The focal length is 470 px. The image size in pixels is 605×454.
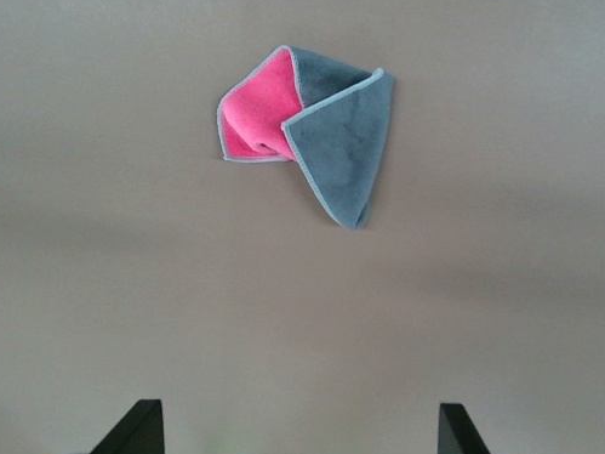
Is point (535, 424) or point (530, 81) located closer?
point (530, 81)

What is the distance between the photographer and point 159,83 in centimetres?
50.9

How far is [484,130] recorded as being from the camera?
498mm

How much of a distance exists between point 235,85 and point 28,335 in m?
0.417

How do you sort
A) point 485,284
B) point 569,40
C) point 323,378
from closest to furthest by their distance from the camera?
point 569,40 < point 485,284 < point 323,378

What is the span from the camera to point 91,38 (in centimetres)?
49.8

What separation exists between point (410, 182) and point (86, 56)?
0.366 metres

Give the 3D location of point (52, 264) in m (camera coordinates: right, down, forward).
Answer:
(-0.299, 0.045, 0.582)

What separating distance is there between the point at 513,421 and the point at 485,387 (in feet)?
0.236

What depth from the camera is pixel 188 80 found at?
507 mm

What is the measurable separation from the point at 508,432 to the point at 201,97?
582mm

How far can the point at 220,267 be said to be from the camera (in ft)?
1.863

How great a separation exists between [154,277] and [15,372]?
247 mm

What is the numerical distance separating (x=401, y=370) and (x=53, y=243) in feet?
1.490

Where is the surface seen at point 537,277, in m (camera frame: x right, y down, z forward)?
(0.282, 0.060, 0.541)

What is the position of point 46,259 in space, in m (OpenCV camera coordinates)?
(-0.305, 0.039, 0.580)

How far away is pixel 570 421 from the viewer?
603 millimetres

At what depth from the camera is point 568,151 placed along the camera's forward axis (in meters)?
0.495

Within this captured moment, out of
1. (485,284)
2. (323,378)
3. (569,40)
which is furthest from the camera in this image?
(323,378)

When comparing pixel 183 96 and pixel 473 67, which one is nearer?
pixel 473 67

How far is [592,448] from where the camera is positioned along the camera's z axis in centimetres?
61.4

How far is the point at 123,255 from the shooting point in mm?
572

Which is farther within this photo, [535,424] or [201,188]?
[535,424]
